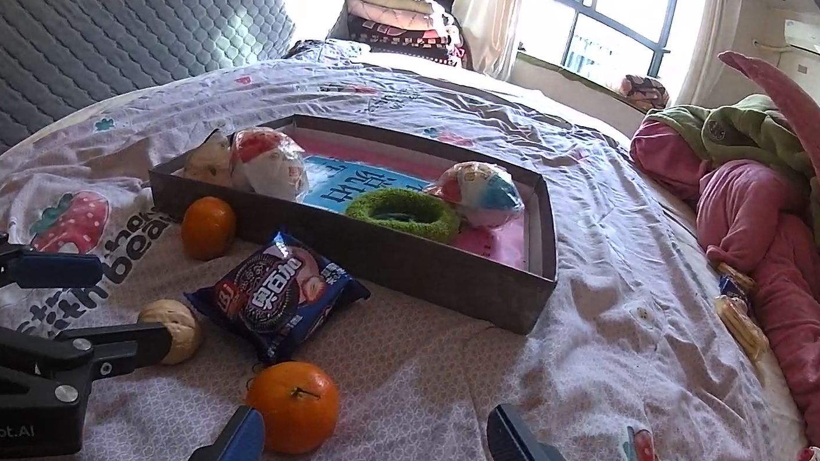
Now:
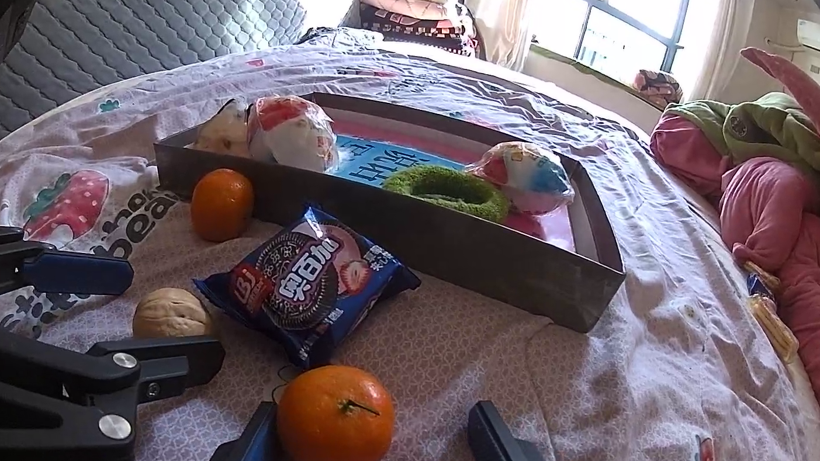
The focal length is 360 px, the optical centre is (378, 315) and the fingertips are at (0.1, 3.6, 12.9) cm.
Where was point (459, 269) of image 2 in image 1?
[407, 281]
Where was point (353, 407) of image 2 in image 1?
[302, 393]
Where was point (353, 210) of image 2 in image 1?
[317, 232]
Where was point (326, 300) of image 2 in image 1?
[289, 308]
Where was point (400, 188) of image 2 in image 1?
[359, 211]
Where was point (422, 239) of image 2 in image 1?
[375, 257]
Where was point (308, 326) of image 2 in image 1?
[274, 330]
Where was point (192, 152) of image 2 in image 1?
[182, 180]
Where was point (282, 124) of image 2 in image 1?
[258, 157]
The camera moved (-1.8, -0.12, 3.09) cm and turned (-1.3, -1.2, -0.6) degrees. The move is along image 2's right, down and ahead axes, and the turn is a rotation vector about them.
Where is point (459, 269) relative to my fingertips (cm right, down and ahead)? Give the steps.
In image 1: (407, 281)
Lens distortion: small
Without the rotation = (407, 281) rotated by (1.3, 1.2, 0.6) degrees = (415, 273)
Disparity in x = 415 - 459 = -44 px
Pixels from centre = 415 - 378 = 37 px
Depth = (focal length · move right - pixels from centre · move ahead) / disparity = (360 · (-1.8) - 37 · 3.09) / (-44) = (-648 - 114.33) / (-44) = -762.33 / (-44) = 17.3 cm
Right of the camera = (x - centre x) · depth / focal length = (459 - 378) · 17.3 / 360 = 3.9 cm
Down from the camera = (y - centre y) · depth / focal length = (269 - 315) · 17.3 / 360 = -2.2 cm
Offset = (right, down, depth) - fingertips = (3.9, -2.2, 17.3) - (0.1, 3.6, 12.9) = (3.8, -5.8, 4.4) cm
Between the fingers? no
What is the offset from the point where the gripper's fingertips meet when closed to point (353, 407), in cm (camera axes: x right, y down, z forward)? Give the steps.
In image 1: (302, 393)
Lens distortion: small
Without the rotation = (302, 393) rotated by (1.3, 1.2, 0.6) degrees = (309, 383)
Disparity in x = 309 - 353 = -44 px
Pixels from centre = 309 - 378 = -69 px
Depth = (focal length · move right - pixels from centre · move ahead) / disparity = (360 · (-1.8) - (-69) · 3.09) / (-44) = (-648 - (-213.21)) / (-44) = -434.79 / (-44) = 9.9 cm
Right of the camera = (x - centre x) · depth / focal length = (353 - 378) · 9.9 / 360 = -0.7 cm
Down from the camera = (y - centre y) · depth / focal length = (407 - 315) · 9.9 / 360 = 2.5 cm
Offset = (right, down, depth) - fingertips = (-0.7, 2.5, 9.9) - (0.1, 3.6, 12.9) = (-0.8, -1.1, -3.0) cm
Between the fingers? maybe
